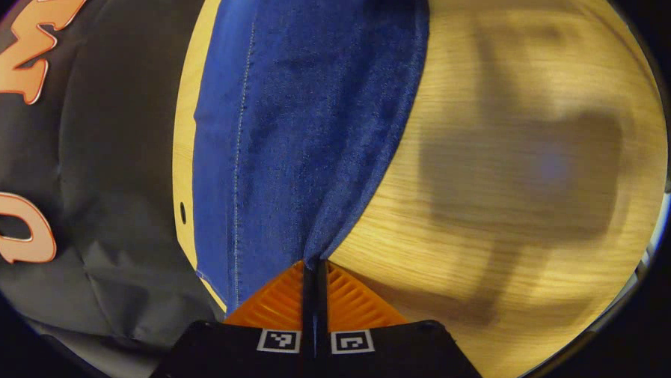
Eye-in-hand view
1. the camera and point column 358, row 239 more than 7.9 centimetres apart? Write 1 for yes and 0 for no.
1
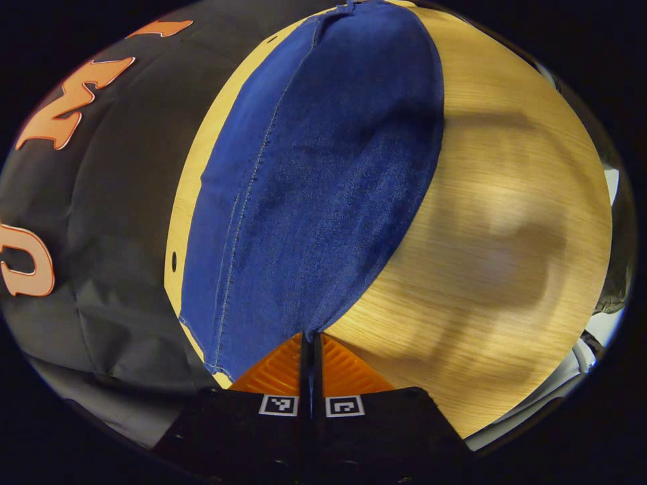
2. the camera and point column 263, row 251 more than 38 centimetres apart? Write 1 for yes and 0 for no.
0
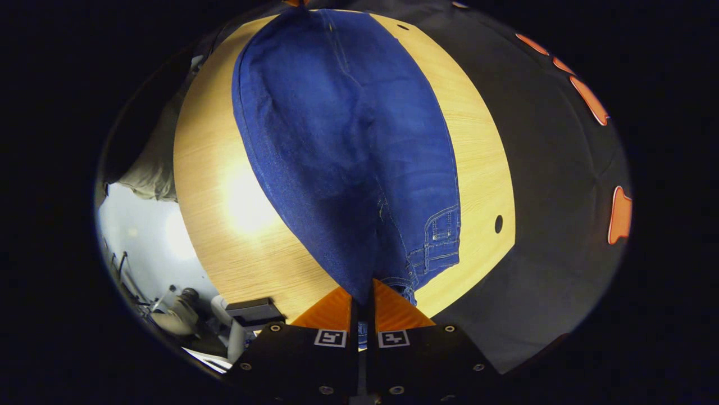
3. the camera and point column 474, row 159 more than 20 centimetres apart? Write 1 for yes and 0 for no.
1
